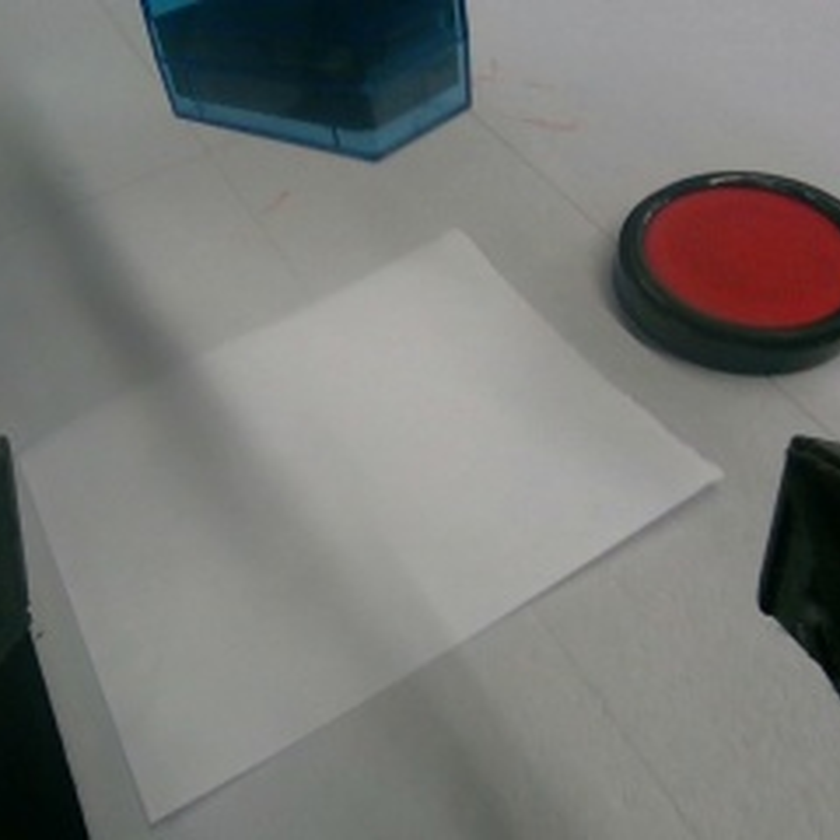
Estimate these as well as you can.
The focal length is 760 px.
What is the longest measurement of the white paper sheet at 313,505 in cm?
approximately 14.9 centimeters
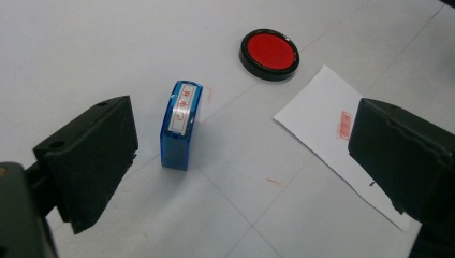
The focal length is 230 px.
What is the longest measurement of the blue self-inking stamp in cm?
approximately 6.7 centimeters
